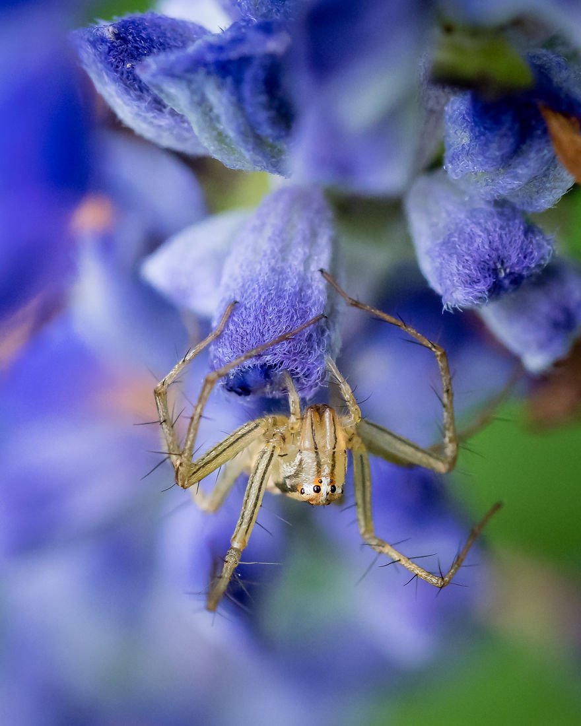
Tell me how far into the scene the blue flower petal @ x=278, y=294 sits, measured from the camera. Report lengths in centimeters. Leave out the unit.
4.4
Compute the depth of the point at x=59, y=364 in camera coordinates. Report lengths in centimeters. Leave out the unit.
5.4
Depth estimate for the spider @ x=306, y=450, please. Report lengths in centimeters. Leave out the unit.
5.4
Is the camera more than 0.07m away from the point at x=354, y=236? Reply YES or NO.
NO
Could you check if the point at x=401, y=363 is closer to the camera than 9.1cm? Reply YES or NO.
YES
